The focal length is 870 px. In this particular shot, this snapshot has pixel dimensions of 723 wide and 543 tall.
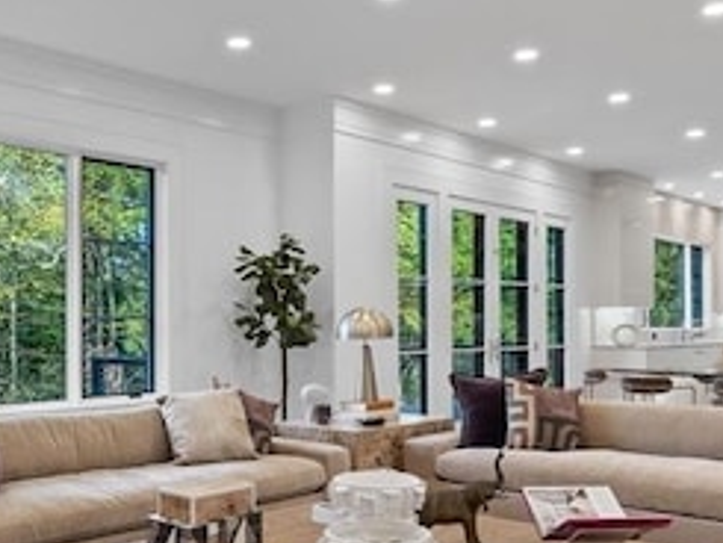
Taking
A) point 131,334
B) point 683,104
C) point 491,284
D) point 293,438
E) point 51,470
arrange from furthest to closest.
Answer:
point 491,284 → point 683,104 → point 131,334 → point 293,438 → point 51,470

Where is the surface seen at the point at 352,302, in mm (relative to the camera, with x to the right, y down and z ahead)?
(-93, 249, 6738)

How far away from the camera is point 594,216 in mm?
10273

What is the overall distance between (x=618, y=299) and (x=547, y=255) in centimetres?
127

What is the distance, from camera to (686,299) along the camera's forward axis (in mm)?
12575

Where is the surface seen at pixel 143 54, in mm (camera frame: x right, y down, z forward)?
(-1416, -1381, 5562)

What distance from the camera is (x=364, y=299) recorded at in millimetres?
6882

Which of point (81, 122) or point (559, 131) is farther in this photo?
point (559, 131)

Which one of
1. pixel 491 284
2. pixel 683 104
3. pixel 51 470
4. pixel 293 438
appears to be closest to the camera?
pixel 51 470

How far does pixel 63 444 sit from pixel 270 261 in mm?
2656

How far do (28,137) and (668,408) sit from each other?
4083 millimetres

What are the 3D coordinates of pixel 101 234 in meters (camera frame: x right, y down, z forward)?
(-1.81, -0.25, 5.91)

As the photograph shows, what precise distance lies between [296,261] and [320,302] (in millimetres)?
370

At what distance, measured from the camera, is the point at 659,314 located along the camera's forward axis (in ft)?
37.2

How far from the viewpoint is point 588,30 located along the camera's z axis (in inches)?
212

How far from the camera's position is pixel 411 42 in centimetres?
551

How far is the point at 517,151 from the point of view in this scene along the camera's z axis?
29.1 feet

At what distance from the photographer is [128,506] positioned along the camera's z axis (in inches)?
140

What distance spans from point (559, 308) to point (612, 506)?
7128 millimetres

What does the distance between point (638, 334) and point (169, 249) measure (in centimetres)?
627

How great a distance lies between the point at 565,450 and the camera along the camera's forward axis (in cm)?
474

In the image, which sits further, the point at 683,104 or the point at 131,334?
the point at 683,104
